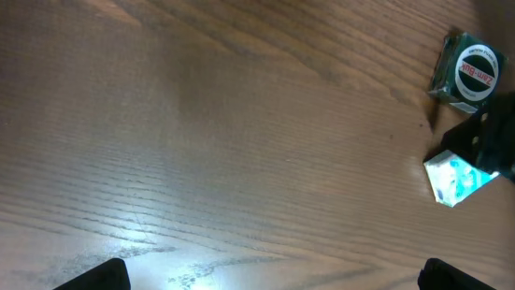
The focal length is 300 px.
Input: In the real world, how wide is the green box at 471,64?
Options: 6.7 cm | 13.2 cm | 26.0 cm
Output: 6.7 cm
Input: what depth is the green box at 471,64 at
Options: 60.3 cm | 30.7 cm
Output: 30.7 cm
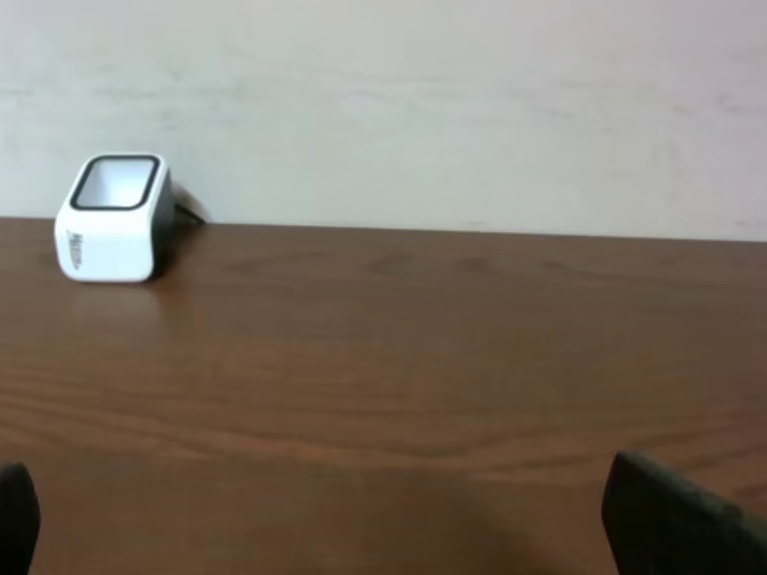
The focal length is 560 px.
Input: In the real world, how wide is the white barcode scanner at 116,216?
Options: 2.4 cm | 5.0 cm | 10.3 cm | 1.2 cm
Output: 10.3 cm
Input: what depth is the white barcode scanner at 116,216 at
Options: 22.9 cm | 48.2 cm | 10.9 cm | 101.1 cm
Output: 48.2 cm
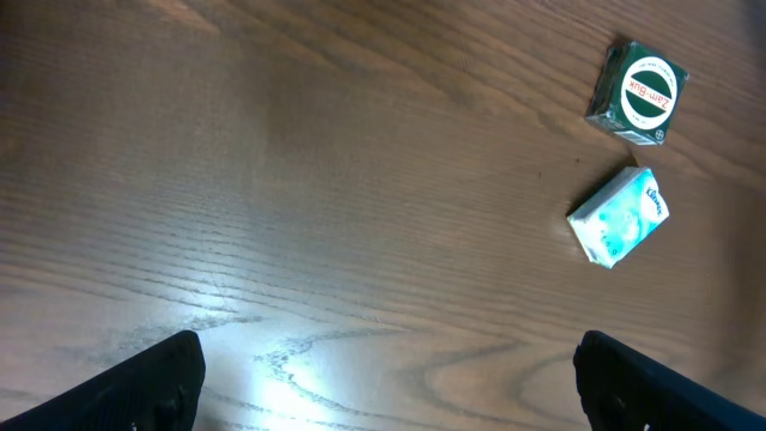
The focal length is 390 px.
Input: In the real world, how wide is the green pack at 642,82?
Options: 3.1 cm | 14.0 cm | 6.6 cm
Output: 6.6 cm
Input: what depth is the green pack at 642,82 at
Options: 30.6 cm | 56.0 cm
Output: 30.6 cm
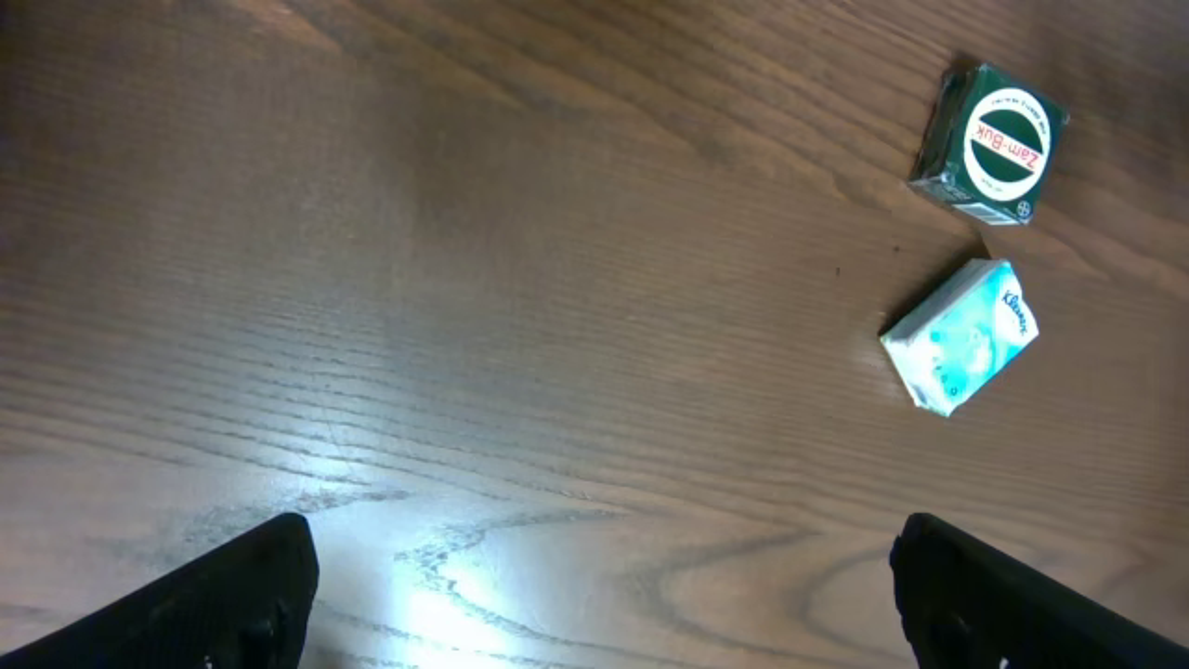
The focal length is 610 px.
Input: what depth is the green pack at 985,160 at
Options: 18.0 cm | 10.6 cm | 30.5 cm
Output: 30.5 cm
